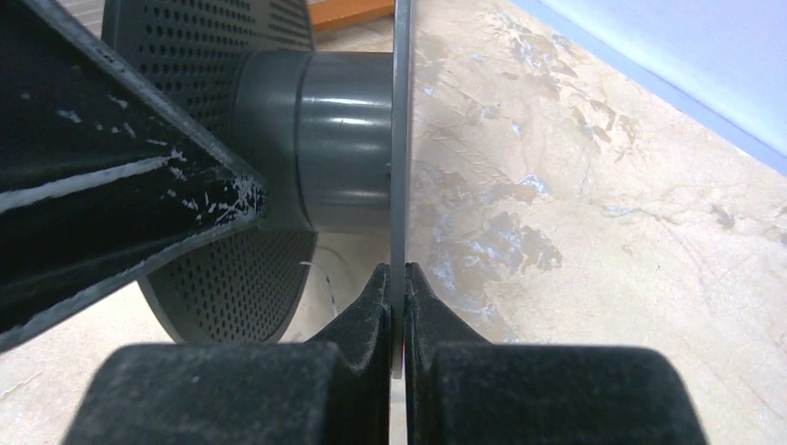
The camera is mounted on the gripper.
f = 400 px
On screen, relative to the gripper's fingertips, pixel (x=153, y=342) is lower.
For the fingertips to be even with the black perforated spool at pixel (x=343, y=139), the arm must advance 4 cm.
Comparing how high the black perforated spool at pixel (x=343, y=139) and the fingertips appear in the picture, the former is higher.
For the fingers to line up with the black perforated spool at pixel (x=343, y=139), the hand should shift 2 cm to the left.
